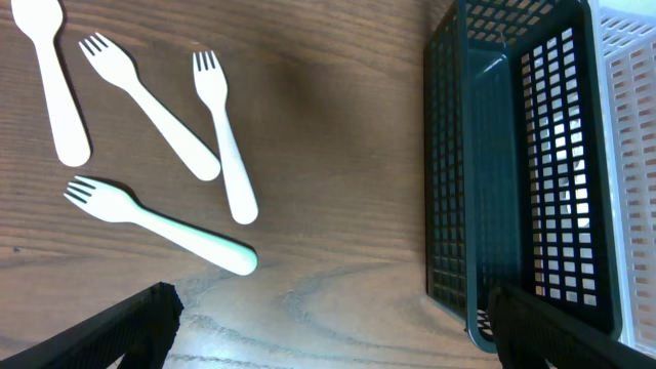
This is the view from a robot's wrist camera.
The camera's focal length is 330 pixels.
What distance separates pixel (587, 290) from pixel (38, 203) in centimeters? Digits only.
43.5
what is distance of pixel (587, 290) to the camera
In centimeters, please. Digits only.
26.3
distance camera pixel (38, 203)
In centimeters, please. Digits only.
25.2
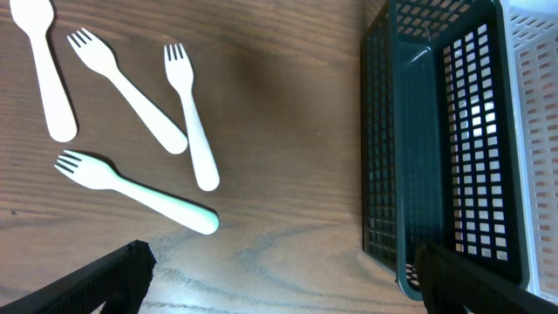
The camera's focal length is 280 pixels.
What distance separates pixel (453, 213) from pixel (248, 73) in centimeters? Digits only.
27.6
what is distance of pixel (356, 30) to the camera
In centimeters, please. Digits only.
34.7
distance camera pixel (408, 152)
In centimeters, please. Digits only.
33.2
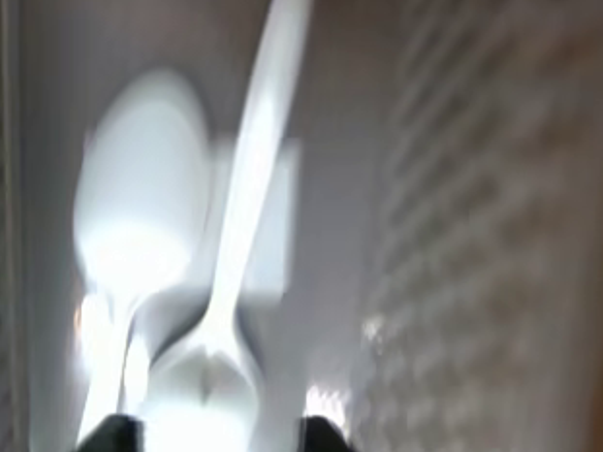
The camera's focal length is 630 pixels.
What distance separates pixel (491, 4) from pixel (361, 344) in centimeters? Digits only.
10.4
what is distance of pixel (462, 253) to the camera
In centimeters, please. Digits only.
19.5
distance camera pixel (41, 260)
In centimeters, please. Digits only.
17.7
